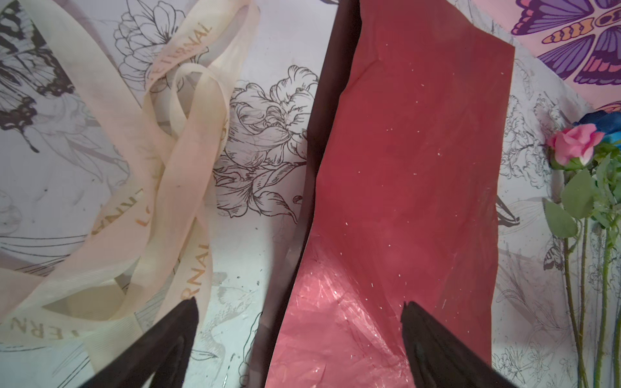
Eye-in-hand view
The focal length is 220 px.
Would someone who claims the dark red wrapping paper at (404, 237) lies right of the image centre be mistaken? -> no
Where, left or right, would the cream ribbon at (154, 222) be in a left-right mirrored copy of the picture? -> right
